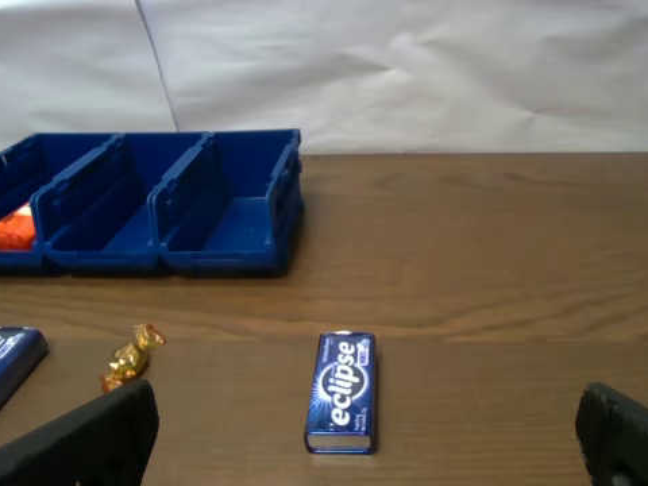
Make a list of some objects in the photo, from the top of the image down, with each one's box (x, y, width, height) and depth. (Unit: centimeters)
1. blue plastic bin: [151, 130, 153, 144], 50.3 cm
2. blue plastic bin: [34, 132, 177, 139], 42.1 cm
3. gold wrapped candy: [100, 324, 66, 69], 30.6 cm
4. blue eclipse mint tin: [305, 331, 72, 123], 25.2 cm

